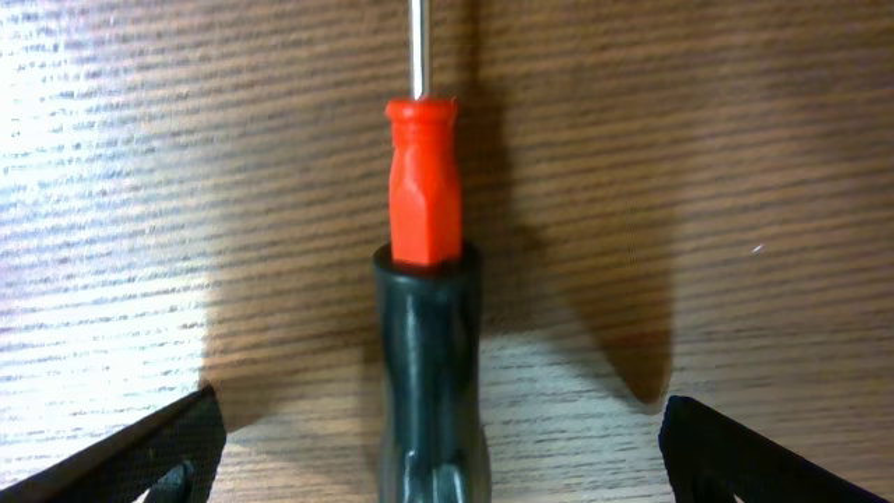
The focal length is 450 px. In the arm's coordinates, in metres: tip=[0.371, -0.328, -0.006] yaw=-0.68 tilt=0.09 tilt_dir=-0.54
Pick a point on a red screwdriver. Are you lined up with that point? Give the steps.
Red screwdriver: pixel (433, 460)
Going straight down, the gripper lands at: (442, 416)
Error right in the picture ~ -0.003 m
Error up in the picture ~ 0.003 m
Picture right, in the arm's axes = (cos(yaw), sin(yaw)) = (cos(-0.68), sin(-0.68)) = (0.778, -0.629)
Picture up, in the arm's axes = (-sin(yaw), cos(yaw)) = (0.629, 0.778)
Move = error right * picture right + error up * picture up = -0.003 * (0.778, -0.629) + 0.003 * (0.629, 0.778) = (0.000, 0.004) m
Goal = tip + move = (0.371, -0.328) + (0.000, 0.004) = (0.371, -0.324) m
Length of the move = sqrt(0.000**2 + 0.004**2) = 0.004 m
Lined up (within 0.02 m)? 0.004 < 0.02, so yes
